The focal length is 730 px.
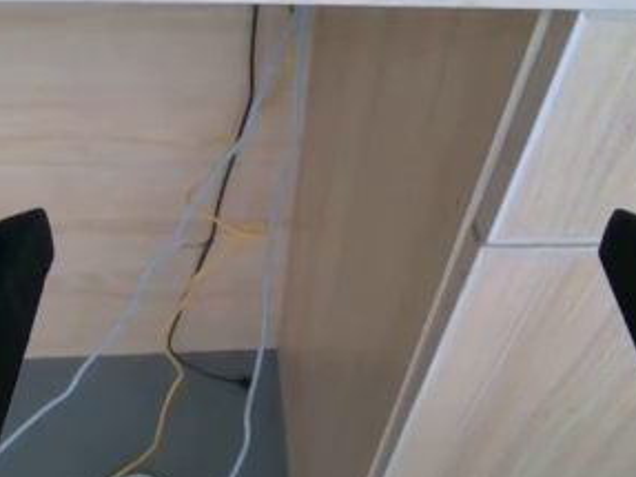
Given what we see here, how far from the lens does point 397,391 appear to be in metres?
0.517

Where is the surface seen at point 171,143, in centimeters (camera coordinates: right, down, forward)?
(-18.4, -11.7, 90.3)

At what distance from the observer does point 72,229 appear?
3.269 ft

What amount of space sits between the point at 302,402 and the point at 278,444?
0.216 meters

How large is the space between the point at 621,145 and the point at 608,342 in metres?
0.157

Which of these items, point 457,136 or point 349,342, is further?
point 349,342

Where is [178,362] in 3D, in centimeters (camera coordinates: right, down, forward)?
(-23.4, 20.9, 119.5)

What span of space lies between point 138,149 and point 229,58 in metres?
0.175

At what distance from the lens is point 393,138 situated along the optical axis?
51.6 cm

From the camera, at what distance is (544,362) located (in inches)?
18.33

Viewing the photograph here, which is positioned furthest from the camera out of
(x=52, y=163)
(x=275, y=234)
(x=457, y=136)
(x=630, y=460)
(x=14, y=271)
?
(x=275, y=234)

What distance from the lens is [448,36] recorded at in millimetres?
410

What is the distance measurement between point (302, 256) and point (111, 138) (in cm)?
27.8

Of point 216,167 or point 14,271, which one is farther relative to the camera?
point 216,167

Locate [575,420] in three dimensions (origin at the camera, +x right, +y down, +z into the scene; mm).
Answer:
(182, 130, 523)

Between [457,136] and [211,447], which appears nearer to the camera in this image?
[457,136]

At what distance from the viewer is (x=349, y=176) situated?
659 mm

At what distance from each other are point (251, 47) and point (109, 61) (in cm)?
16.2

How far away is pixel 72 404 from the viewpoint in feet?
3.724

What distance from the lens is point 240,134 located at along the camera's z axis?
897 millimetres

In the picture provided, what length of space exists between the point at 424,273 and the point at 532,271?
7.4cm

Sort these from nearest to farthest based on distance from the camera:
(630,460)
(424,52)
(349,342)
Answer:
(424,52) < (630,460) < (349,342)

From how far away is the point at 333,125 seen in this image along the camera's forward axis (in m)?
0.717
